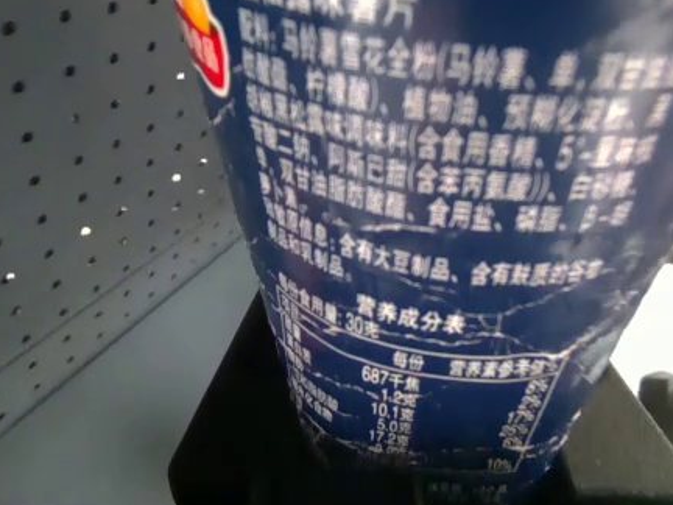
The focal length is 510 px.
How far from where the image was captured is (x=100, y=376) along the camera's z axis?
353 millimetres

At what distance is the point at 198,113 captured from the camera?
319 mm

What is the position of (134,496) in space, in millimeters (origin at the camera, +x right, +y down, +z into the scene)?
(-119, 145, 304)

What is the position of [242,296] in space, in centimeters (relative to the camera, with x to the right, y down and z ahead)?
(-8.0, 3.8, 44.1)

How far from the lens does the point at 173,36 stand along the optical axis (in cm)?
26.3

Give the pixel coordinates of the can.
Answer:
(466,215)

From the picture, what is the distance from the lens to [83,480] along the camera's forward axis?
1.001 feet

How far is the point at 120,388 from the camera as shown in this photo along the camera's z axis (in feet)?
1.15

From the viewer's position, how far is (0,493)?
11.50 inches

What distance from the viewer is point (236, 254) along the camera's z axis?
0.47m

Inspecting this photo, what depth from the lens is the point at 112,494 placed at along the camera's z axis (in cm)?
30.2
